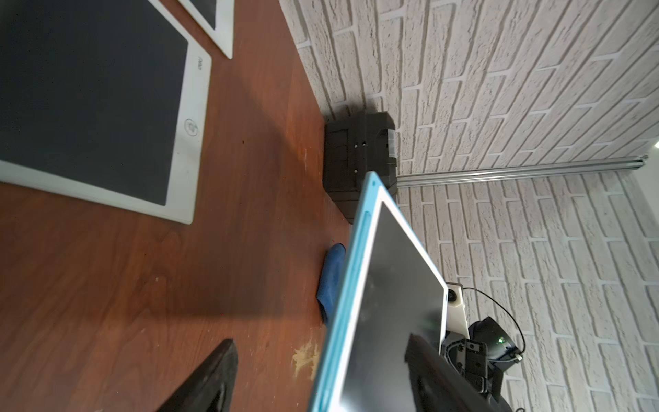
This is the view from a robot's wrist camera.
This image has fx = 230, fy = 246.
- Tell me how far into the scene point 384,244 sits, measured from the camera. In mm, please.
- 175 millimeters
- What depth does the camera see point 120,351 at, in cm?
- 14.7 centimeters
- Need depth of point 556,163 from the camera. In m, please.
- 0.759 meters
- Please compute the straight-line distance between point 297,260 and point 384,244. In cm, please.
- 25.9 centimeters
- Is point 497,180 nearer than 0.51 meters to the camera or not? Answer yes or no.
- no
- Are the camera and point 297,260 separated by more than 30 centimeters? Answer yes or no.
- yes
